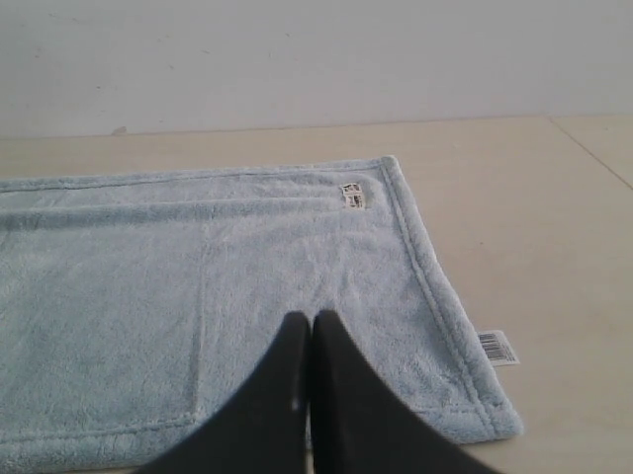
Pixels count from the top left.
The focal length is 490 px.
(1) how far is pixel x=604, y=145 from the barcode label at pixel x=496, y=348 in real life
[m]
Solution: 0.397 m
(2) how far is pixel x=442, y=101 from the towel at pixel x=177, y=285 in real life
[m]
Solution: 0.455 m
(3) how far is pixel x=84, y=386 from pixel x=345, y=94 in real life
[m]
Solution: 0.481 m
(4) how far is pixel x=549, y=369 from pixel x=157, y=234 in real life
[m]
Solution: 0.345 m
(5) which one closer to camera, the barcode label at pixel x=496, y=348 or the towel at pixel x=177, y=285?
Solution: the barcode label
